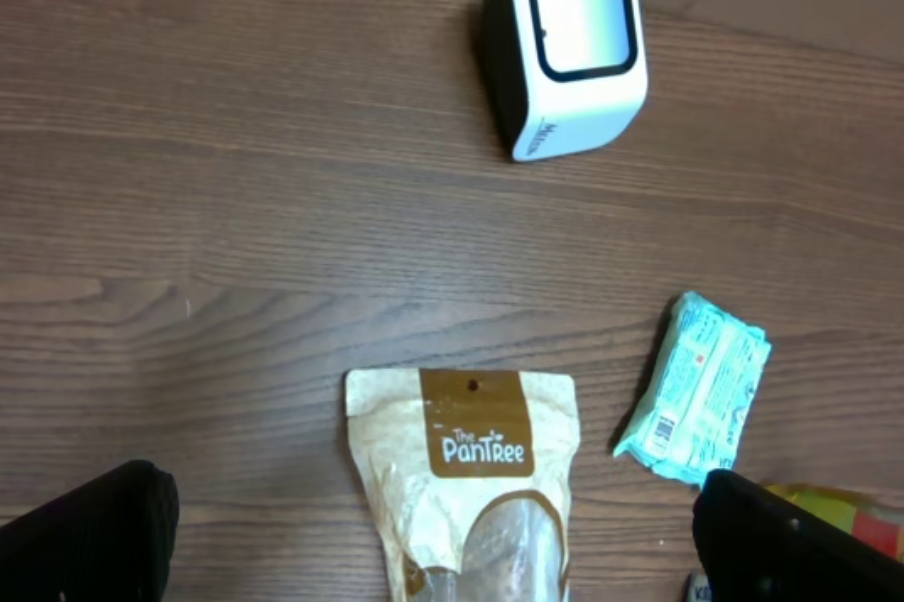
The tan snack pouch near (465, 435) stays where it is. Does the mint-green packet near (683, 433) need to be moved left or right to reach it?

left

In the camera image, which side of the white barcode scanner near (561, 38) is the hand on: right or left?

left

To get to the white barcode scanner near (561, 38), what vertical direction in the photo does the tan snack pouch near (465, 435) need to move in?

up

